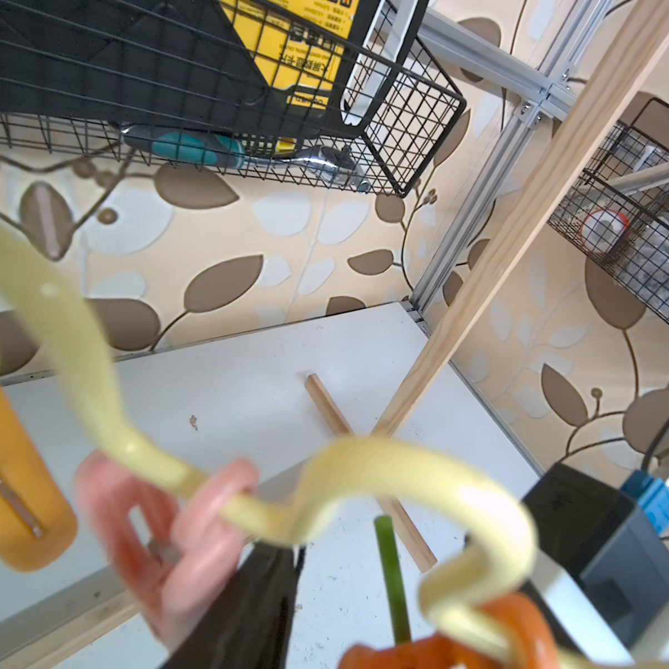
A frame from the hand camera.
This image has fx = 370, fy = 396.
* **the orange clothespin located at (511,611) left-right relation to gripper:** right
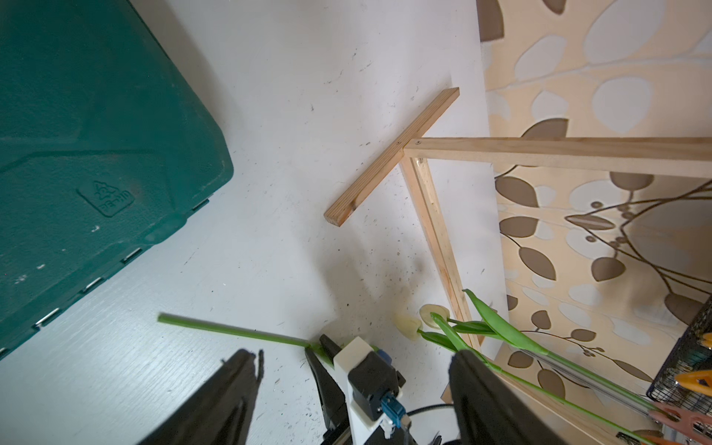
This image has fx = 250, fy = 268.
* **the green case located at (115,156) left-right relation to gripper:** left
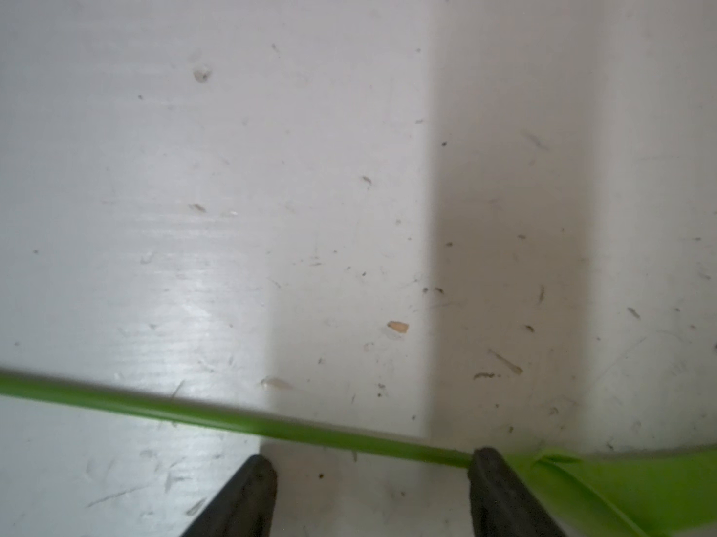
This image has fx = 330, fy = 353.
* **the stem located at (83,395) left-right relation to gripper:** left
